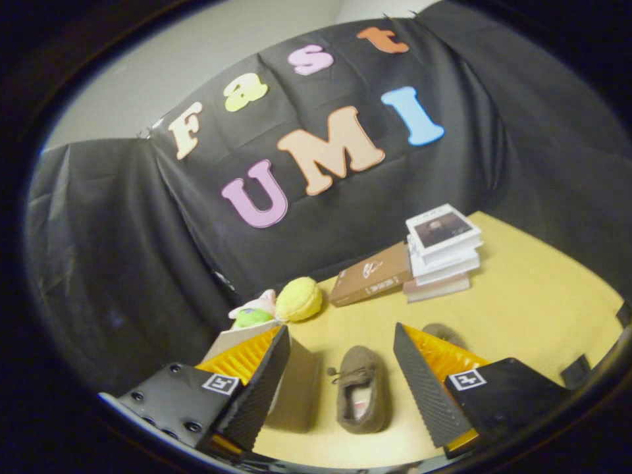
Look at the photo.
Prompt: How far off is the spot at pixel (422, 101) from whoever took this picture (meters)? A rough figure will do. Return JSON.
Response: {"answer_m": 0.64}

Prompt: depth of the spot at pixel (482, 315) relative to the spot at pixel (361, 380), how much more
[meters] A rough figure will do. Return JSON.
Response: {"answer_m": 0.07}

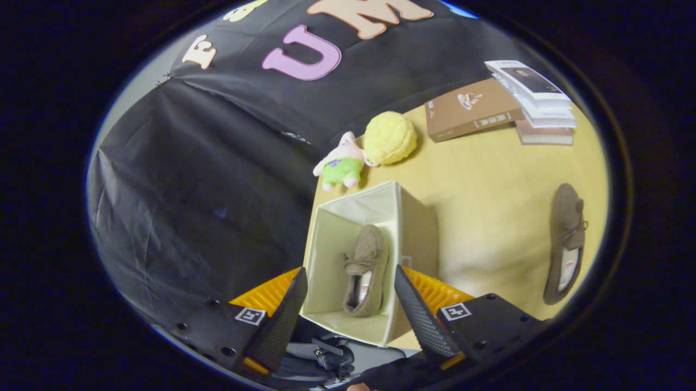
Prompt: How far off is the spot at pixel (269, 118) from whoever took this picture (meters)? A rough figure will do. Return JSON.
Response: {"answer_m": 0.76}

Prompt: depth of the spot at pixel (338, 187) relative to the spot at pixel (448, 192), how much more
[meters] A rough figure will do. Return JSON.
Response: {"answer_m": 0.28}

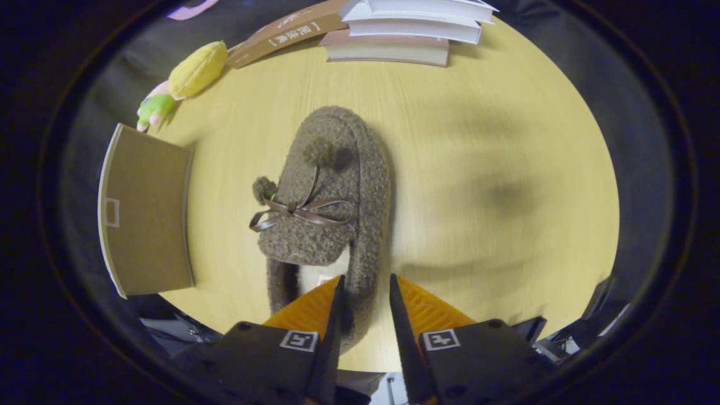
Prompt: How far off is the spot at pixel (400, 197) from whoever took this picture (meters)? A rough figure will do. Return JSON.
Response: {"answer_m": 0.18}

